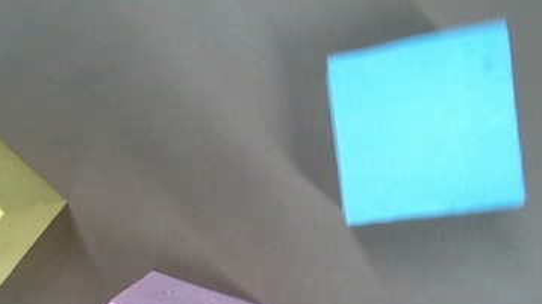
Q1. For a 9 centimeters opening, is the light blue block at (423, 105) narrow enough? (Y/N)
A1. Y

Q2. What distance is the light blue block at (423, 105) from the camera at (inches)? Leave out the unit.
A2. 8.0

